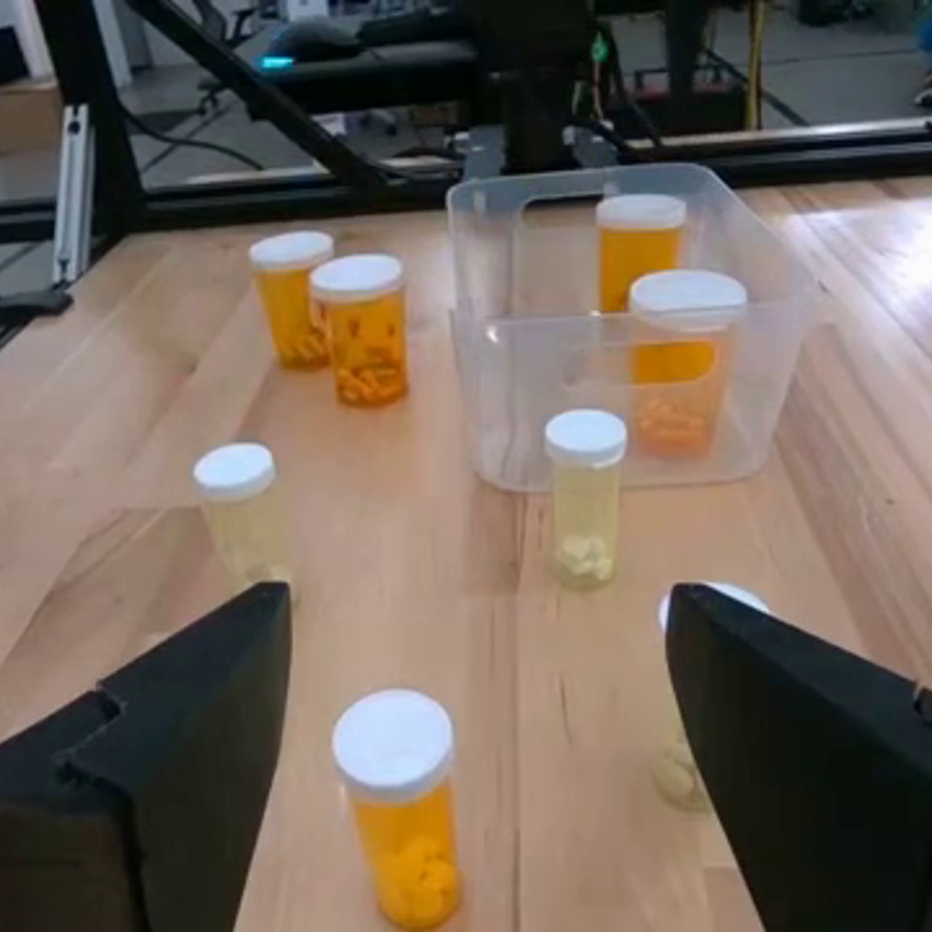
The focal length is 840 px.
- If someone said the white cap at pixel 392,739 is to the right of the bottle at pixel 586,436 in this photo, would they be wrong?
= yes
- Cutting a taut straight cable from the camera to each object, which object, the bottle at pixel 586,436 or the white cap at pixel 392,739, gets the longer cable?
= the bottle
- Would moving the bottle at pixel 586,436 rightward in the camera view bring it horizontally closer to the white cap at pixel 392,739?
= no
